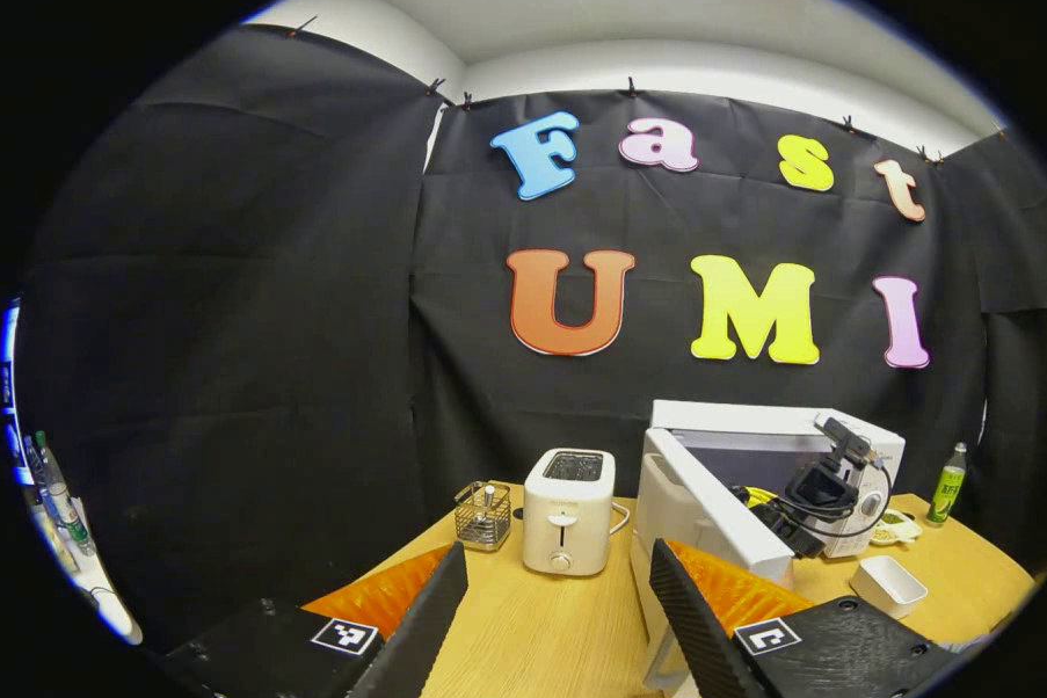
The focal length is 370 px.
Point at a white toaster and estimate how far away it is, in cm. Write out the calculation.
Position in the image: (569, 480)
Endpoints: (523, 508), (610, 515)
Apparent size = √((610 − 523)² + (515 − 508)²) = 87 px
True size ≈ 11.0 cm
Distance from the camera = focal length × true size ÷ apparent size = 370 × 11.0 ÷ 87 = 46.8 cm
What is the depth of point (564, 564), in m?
0.441
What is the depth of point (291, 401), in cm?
58.3
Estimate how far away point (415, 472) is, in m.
0.838
